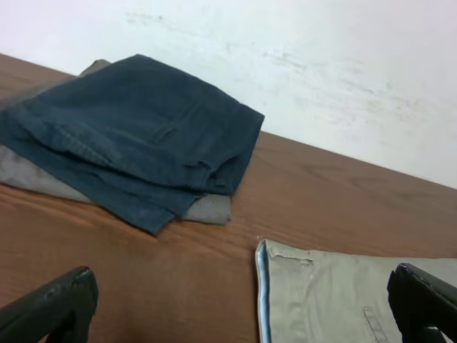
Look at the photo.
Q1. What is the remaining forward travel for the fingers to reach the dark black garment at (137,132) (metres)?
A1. 0.31 m

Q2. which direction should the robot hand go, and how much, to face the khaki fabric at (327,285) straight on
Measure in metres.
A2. 0.09 m right; 0.18 m down

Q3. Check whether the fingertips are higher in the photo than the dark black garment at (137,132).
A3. no

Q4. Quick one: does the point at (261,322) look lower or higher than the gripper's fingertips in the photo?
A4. lower

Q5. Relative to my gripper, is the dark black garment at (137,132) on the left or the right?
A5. left

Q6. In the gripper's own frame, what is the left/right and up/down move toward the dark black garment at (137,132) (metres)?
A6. 0.14 m left; 0.06 m down

